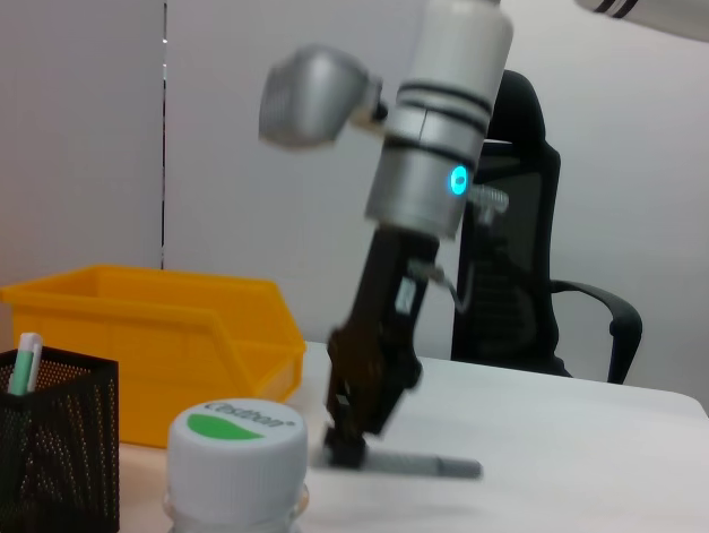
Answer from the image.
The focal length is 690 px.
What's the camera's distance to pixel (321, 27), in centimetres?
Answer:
85.1 cm or so.
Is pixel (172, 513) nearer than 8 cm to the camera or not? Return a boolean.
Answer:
False
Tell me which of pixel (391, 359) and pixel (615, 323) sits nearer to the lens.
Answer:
Closer: pixel (391, 359)
